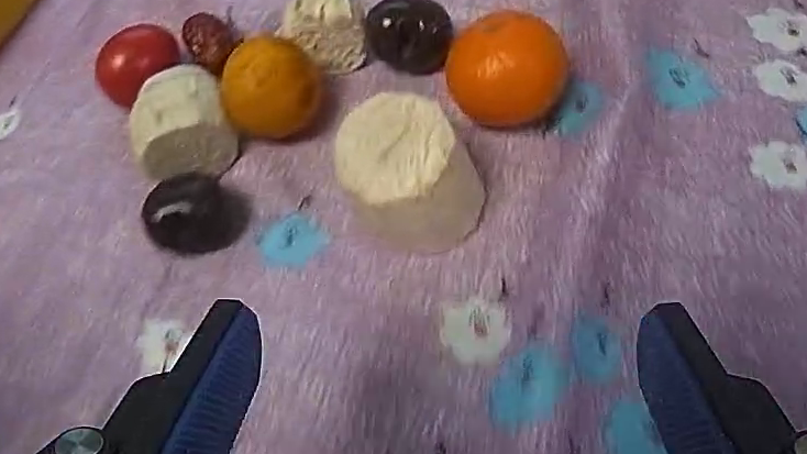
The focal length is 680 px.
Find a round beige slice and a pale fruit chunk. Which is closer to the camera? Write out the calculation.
Round beige slice: pixel (412, 181), depth ≈ 16.2 cm
Pale fruit chunk: pixel (321, 18), depth ≈ 21.0 cm
Compare the depths: 16.2 < 21.0
Closer: round beige slice
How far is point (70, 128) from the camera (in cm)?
23.1
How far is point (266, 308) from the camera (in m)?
0.174
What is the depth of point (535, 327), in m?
0.161
